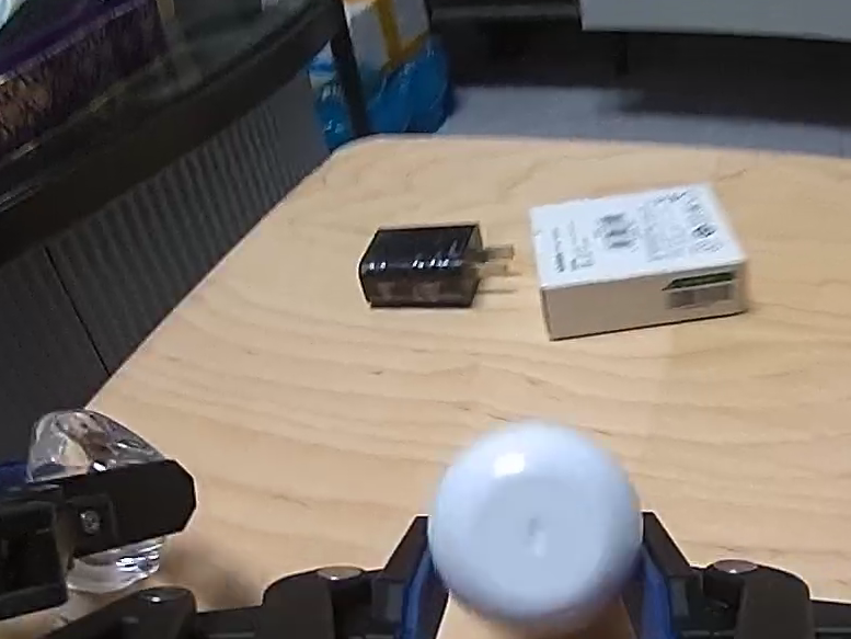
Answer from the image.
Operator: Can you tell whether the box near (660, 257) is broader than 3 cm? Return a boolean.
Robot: True
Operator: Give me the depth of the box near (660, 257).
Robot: 29.7 cm
